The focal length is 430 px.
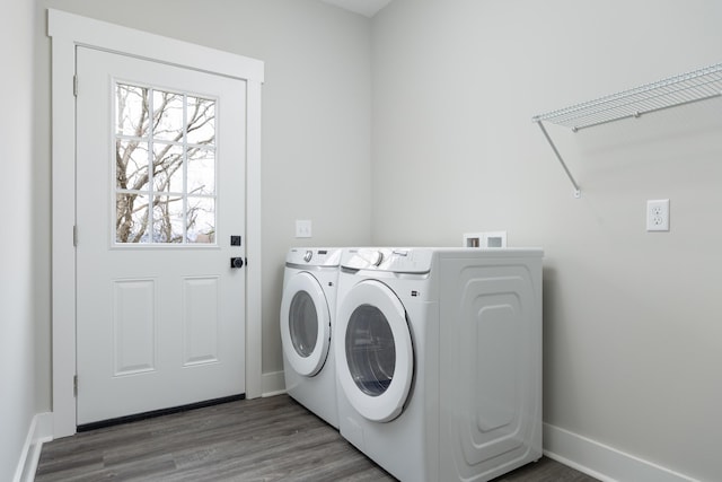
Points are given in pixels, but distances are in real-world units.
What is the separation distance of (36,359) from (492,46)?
8.74 ft

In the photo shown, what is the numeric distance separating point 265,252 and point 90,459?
131 cm

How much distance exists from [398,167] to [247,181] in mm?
967

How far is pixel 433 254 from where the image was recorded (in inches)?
58.9

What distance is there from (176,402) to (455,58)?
2424 millimetres

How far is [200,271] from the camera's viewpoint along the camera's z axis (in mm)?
2434

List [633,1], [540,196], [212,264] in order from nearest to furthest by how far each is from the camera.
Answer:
[633,1] < [540,196] < [212,264]

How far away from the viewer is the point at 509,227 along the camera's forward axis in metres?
2.09

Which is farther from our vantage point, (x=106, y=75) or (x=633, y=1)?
(x=106, y=75)

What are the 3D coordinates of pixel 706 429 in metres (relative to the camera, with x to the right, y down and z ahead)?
(1.16, 0.63, 1.45)

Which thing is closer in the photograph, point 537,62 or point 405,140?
point 537,62

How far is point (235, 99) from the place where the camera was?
2.56 meters

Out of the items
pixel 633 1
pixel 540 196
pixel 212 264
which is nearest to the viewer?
pixel 633 1

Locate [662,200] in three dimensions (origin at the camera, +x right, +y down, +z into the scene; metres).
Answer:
(1.08, -0.14, 1.55)

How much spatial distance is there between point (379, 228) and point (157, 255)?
4.65 ft

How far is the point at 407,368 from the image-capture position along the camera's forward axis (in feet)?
4.97

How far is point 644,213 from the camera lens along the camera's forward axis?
1603 millimetres

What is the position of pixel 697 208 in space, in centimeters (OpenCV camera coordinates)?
(114, -11, 147)

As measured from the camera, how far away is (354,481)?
1.69m

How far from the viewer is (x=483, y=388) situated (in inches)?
65.0

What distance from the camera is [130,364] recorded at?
2240 mm

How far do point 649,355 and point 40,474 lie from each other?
239 cm

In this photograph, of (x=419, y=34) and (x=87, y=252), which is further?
(x=419, y=34)
